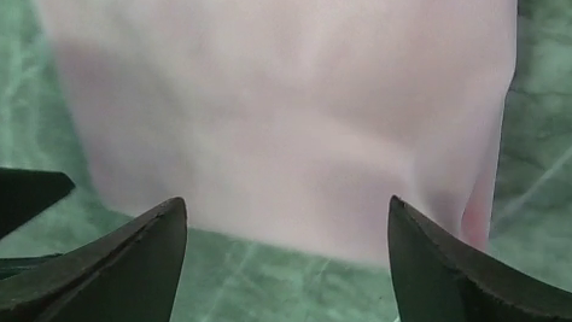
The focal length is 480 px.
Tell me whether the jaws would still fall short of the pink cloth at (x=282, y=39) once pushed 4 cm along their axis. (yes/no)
yes
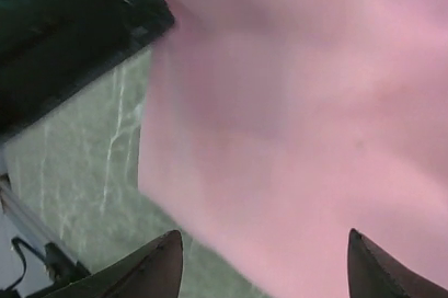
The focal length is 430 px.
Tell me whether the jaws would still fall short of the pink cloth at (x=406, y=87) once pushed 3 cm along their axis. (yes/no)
yes
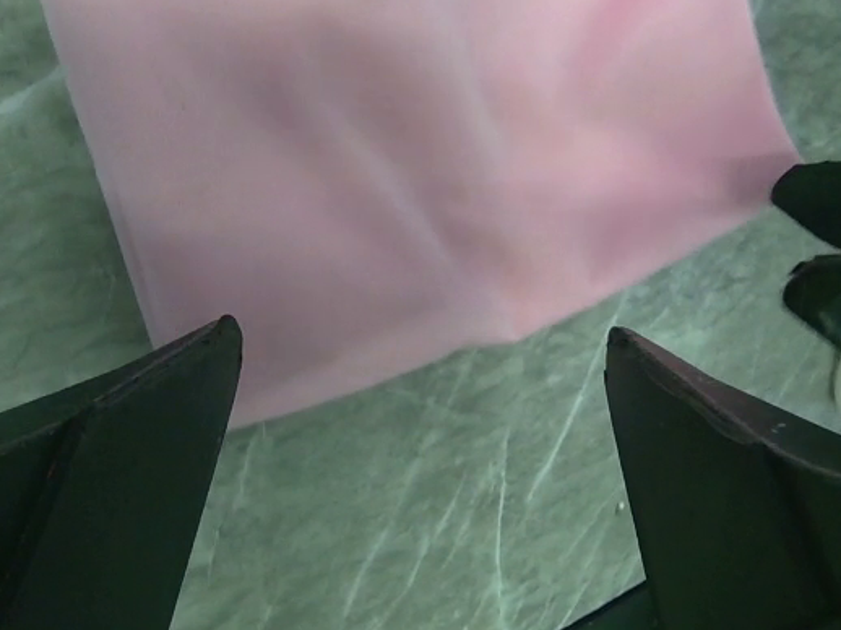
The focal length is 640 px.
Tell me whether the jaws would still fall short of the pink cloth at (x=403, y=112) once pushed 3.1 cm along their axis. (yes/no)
yes
